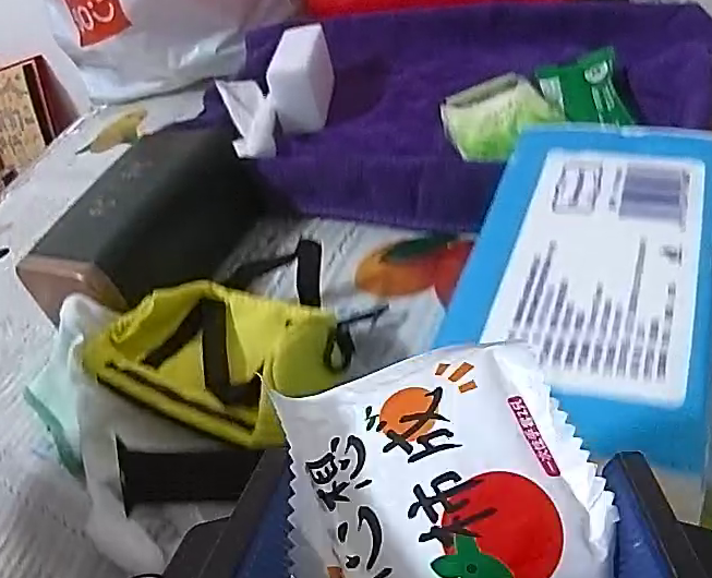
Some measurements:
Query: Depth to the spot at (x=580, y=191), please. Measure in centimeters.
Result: Approximately 24 cm
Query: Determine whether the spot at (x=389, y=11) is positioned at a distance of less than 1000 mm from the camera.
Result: Yes
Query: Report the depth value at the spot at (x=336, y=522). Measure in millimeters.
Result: Approximately 113 mm
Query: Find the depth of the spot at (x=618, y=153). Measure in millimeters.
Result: Approximately 246 mm
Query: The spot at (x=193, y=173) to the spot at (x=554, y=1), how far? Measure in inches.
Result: Approximately 11 in
